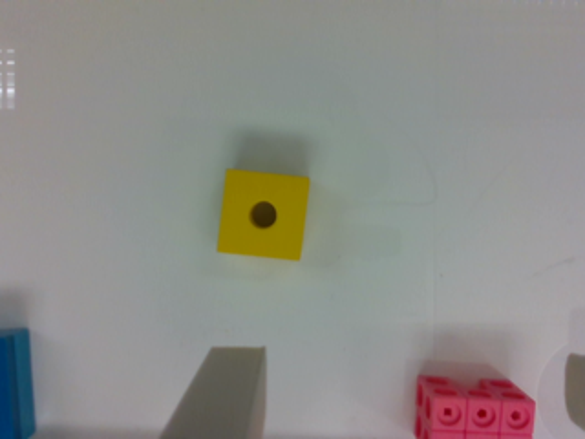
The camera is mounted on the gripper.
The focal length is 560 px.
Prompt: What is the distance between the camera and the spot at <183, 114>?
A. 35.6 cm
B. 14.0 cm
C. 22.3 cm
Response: A

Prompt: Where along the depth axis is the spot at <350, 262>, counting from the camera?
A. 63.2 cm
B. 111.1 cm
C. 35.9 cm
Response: C

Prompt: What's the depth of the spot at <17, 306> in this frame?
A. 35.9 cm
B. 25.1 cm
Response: A

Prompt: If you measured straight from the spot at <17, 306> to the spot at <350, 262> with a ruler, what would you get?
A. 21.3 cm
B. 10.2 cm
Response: A

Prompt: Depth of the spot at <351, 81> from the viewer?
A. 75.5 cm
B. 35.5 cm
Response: B

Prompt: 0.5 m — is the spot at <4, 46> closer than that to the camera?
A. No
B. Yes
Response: B

